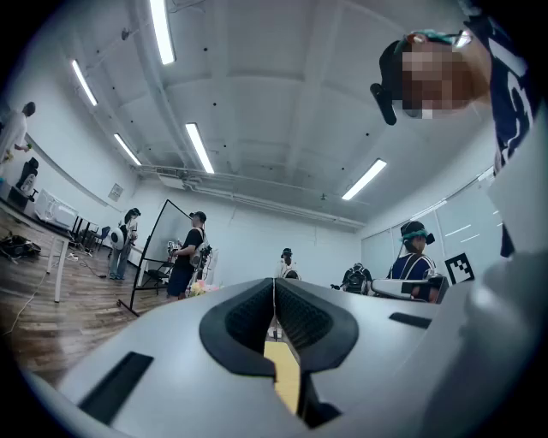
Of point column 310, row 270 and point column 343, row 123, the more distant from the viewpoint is point column 310, row 270.
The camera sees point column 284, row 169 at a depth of 3.70 m.
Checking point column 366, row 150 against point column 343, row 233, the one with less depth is point column 366, row 150.
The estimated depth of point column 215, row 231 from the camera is 3.58 m.
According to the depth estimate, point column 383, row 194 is 3.08 m from the camera.
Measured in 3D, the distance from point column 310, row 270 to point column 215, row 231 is 2.94 m.
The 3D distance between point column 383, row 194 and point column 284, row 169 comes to 3.02 m.
